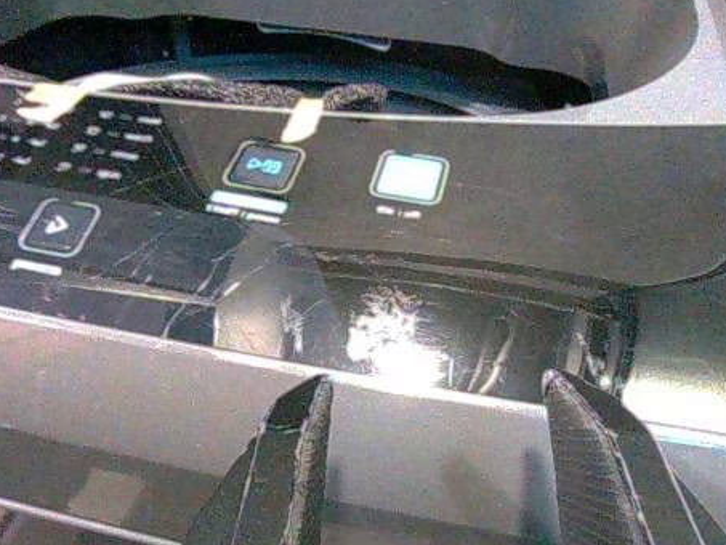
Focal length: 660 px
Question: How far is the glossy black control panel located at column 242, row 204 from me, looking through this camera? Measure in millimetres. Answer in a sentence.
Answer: Looking through the camera, the glossy black control panel located at column 242, row 204 is about 178 mm away.

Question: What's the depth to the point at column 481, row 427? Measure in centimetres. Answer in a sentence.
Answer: The point at column 481, row 427 lies at roughly 12.3 cm from the camera.

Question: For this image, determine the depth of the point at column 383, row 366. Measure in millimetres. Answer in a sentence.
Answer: The point at column 383, row 366 lies at roughly 130 mm from the camera.

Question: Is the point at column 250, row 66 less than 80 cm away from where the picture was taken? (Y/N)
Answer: Y

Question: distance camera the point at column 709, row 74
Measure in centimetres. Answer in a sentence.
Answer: The distance between the lens and the point at column 709, row 74 is 22.2 cm.

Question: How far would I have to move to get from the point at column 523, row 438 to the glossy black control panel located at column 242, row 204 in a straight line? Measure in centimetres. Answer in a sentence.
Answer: distance from the point at column 523, row 438 to the glossy black control panel located at column 242, row 204 is roughly 9.7 cm

